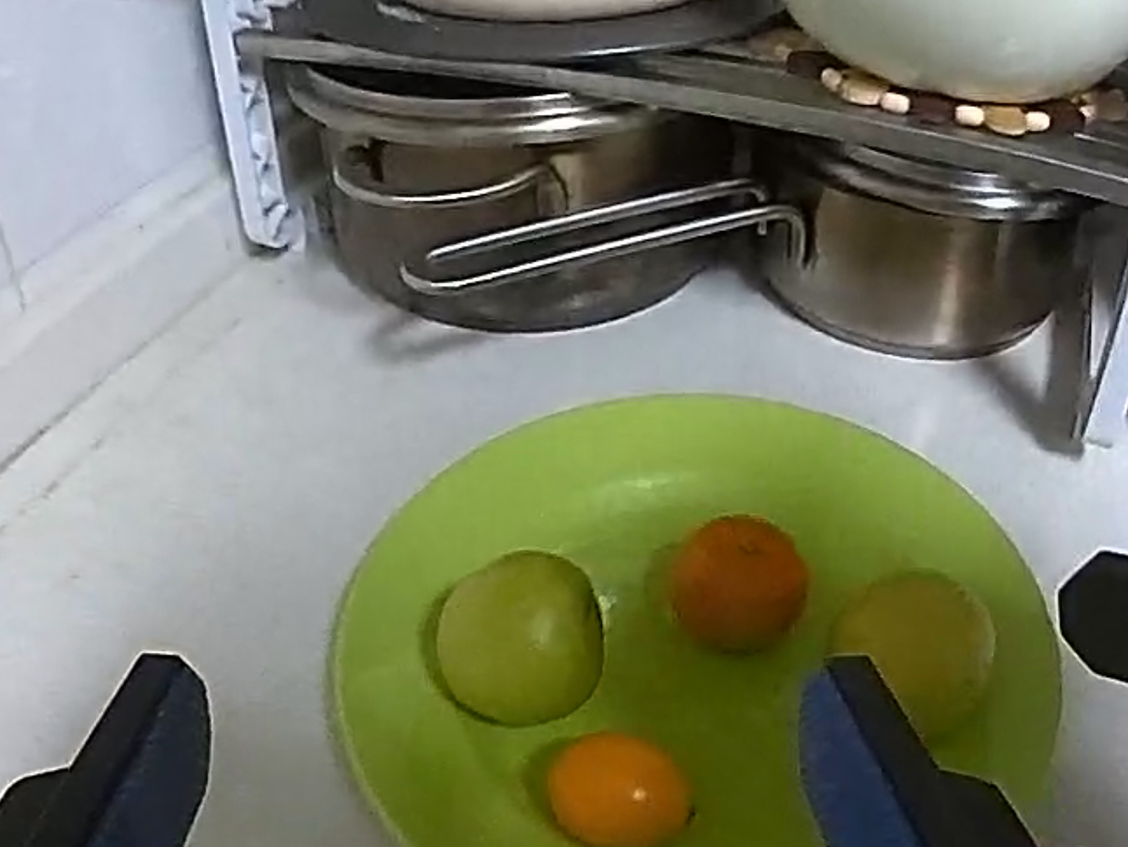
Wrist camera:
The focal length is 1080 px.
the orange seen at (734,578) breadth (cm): 4.2
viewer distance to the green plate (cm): 38.1
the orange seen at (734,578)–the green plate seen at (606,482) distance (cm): 8.1
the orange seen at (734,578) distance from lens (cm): 31.1
